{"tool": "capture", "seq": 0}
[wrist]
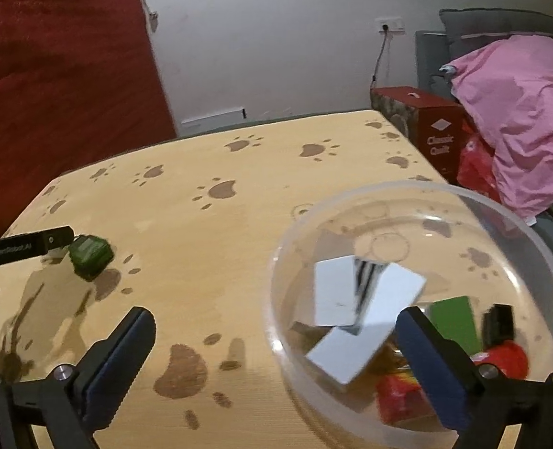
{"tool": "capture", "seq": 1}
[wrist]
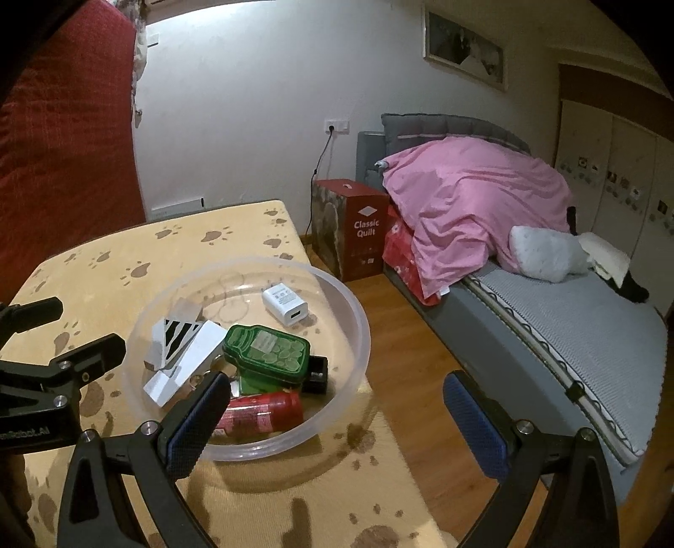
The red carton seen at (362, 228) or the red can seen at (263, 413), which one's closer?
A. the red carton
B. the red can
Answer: B. the red can
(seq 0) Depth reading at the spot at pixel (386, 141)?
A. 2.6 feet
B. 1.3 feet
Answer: B. 1.3 feet
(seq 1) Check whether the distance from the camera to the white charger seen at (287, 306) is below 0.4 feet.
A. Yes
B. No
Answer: B. No
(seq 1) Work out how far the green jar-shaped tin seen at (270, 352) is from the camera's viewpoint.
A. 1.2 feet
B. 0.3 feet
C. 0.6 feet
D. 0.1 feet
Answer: C. 0.6 feet
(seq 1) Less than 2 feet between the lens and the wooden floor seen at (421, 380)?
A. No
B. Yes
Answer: A. No
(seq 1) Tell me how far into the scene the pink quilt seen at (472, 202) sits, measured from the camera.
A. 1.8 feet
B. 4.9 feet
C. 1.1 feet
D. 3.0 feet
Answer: D. 3.0 feet
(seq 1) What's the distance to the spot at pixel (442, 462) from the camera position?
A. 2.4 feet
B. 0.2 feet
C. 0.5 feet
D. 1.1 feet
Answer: A. 2.4 feet
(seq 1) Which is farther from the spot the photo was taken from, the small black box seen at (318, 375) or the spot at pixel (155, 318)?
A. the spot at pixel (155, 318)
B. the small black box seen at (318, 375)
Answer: A. the spot at pixel (155, 318)
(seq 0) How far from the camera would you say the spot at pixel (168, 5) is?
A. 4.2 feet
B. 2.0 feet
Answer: A. 4.2 feet
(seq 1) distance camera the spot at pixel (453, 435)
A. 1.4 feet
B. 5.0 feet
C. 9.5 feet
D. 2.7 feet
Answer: D. 2.7 feet
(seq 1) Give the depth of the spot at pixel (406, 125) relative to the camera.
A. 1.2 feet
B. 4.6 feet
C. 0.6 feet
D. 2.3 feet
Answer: B. 4.6 feet
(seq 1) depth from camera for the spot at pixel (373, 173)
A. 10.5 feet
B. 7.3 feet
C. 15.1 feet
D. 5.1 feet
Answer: D. 5.1 feet
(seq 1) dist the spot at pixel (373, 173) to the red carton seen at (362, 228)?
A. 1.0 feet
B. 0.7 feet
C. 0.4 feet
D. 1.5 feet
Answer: D. 1.5 feet
